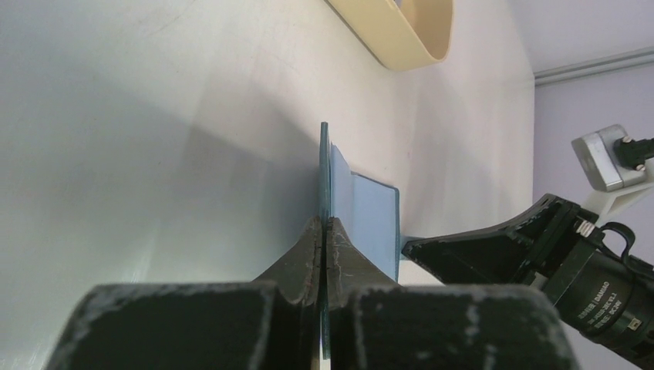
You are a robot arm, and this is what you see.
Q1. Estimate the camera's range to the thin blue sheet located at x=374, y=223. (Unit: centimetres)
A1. About 25.5 centimetres.

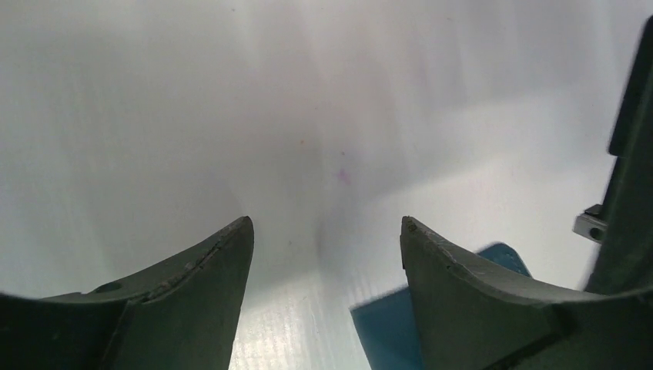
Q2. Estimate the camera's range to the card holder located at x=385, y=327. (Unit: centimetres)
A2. About 12.7 centimetres.

